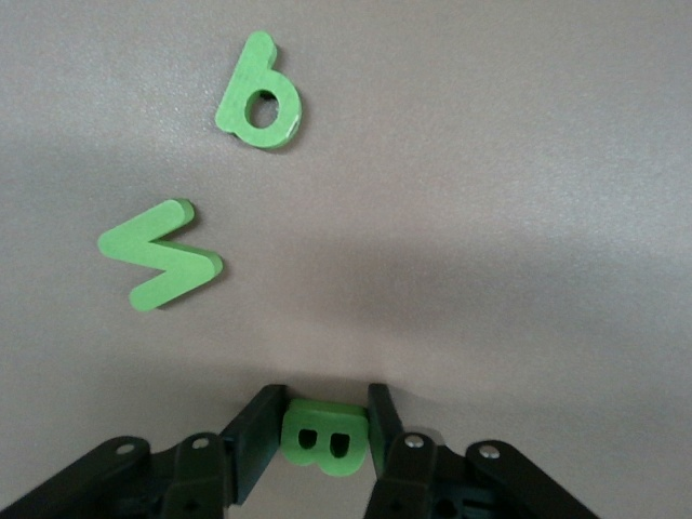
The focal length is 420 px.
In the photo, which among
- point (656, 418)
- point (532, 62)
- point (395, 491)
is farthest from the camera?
point (656, 418)

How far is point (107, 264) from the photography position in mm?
148

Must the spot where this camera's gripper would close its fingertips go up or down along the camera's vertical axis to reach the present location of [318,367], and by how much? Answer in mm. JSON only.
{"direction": "up", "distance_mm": 25}

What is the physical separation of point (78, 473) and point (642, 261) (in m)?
0.184

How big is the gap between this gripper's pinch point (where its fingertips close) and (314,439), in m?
0.014

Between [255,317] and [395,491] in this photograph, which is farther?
[255,317]

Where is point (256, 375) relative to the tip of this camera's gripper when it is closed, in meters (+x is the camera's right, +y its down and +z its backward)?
(-0.024, -0.021, 0.010)

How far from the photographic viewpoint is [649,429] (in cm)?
15.8

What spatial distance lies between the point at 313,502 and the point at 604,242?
14.6 centimetres

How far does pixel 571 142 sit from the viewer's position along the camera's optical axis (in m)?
0.141

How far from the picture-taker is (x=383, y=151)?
14.2 cm

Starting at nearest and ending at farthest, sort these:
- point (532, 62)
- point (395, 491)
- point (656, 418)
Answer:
point (395, 491) → point (532, 62) → point (656, 418)

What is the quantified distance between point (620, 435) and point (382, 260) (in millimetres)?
114

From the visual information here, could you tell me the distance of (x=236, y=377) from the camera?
154mm

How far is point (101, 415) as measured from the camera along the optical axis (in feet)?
0.513

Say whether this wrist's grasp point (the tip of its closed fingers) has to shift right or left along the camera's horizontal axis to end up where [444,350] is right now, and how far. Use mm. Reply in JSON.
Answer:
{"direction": "right", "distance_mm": 45}

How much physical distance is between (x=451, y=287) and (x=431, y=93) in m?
0.066

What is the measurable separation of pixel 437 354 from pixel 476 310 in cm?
2.1

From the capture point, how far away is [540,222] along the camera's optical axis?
0.146m

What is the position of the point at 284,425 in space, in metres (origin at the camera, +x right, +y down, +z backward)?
(-0.023, 0.057, -0.147)

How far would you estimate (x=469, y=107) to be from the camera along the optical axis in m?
0.139

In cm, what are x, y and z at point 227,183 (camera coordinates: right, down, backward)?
(-4.2, -2.8, -14.3)

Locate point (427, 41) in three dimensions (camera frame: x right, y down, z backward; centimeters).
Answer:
(2.6, -7.3, -13.6)

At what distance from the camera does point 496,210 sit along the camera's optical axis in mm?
145

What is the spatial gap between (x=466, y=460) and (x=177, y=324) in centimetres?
10.6

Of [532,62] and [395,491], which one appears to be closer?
[395,491]
